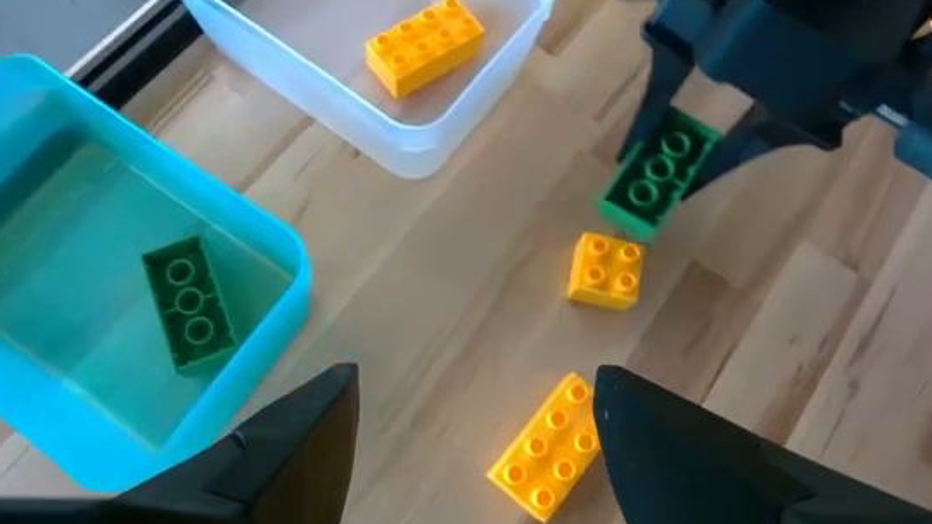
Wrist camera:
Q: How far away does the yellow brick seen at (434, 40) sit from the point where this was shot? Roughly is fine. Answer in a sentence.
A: The camera is 13 inches from the yellow brick seen at (434, 40).
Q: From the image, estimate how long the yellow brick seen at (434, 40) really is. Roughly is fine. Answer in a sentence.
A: I'd put the yellow brick seen at (434, 40) at 3 inches.
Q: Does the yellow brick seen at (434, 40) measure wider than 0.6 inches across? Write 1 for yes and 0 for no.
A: 1
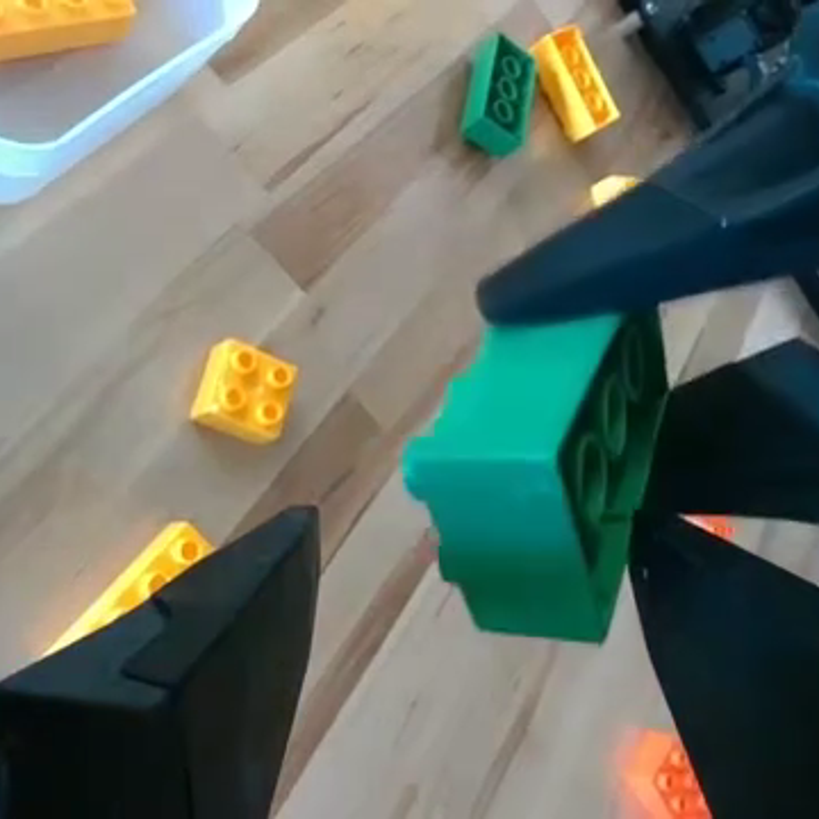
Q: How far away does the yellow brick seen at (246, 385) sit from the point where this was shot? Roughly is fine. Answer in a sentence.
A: The camera is 12 inches from the yellow brick seen at (246, 385).
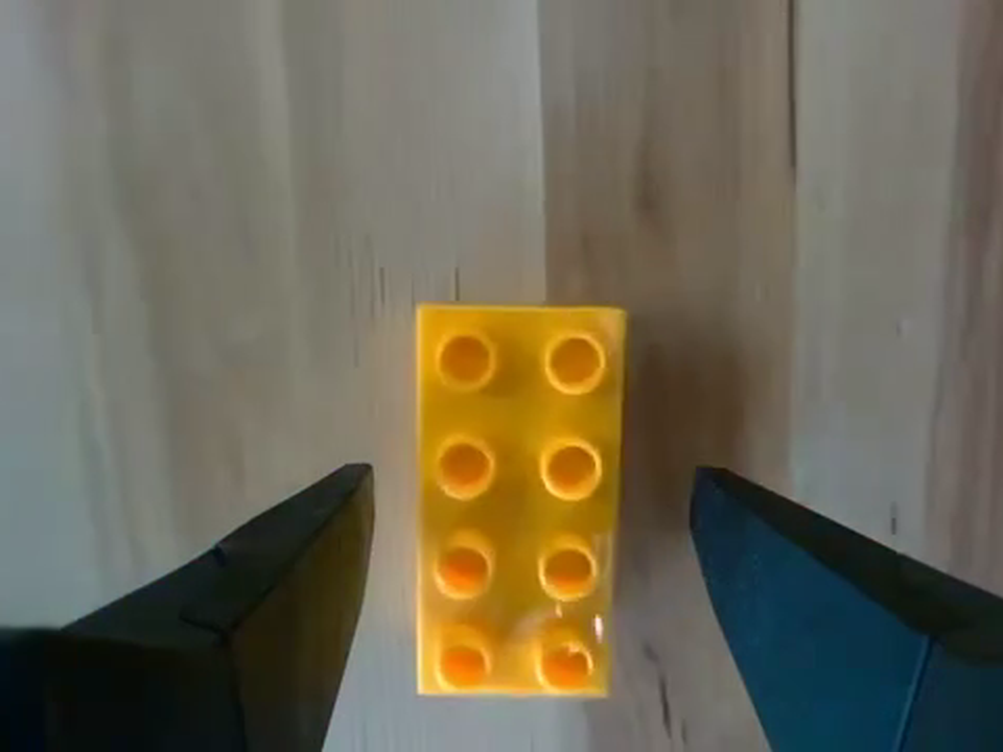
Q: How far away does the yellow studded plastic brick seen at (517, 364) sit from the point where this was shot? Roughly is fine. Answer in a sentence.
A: The camera is 4 inches from the yellow studded plastic brick seen at (517, 364).
